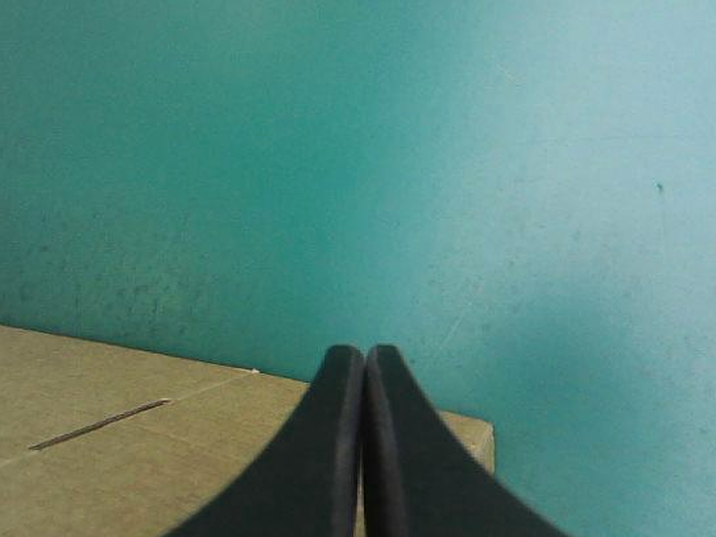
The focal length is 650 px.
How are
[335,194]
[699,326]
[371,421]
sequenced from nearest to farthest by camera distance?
[371,421] → [699,326] → [335,194]

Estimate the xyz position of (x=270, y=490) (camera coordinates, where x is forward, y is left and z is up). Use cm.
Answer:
(7.5, 1.0, -2.5)

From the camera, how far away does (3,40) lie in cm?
35.1

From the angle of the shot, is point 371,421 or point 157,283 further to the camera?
point 157,283

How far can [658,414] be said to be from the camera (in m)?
0.243

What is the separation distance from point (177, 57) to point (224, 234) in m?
0.093

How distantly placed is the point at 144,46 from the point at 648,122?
237 mm

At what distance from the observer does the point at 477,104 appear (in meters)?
0.269

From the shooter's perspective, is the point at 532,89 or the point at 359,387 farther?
the point at 532,89

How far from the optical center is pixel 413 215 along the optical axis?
0.902 feet

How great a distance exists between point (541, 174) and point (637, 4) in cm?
7.6

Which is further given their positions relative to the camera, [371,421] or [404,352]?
[404,352]

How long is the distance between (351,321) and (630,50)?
0.156m

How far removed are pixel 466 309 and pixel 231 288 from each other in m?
0.107

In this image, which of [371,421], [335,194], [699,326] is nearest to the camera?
[371,421]

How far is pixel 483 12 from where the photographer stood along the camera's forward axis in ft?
0.887

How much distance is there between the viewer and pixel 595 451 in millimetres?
249

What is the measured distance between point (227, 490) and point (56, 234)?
29.4 centimetres

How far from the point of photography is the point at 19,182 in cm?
34.2

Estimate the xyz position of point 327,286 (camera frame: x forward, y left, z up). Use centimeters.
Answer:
(28.5, 1.3, -0.8)

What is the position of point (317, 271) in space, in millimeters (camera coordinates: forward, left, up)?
(287, 18, -1)

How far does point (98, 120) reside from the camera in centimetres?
32.8

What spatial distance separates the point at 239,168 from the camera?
11.88 inches
